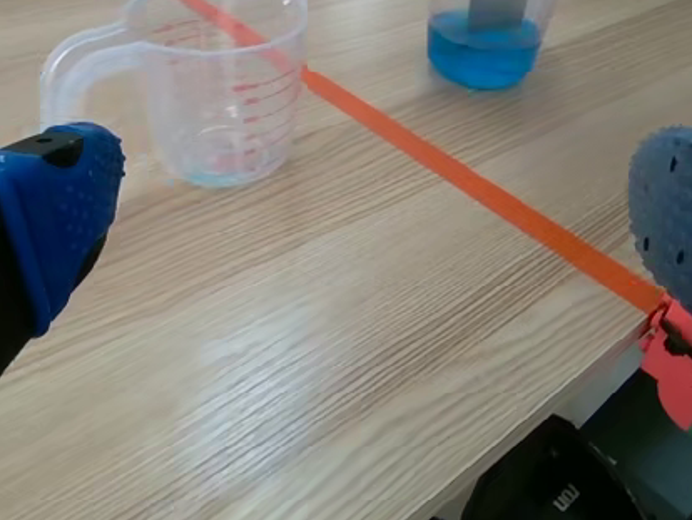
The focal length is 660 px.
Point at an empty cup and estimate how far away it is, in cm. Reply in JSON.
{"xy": [216, 77], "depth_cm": 29.2}
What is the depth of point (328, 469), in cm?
22.3
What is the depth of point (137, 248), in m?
0.31
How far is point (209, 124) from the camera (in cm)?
31.4
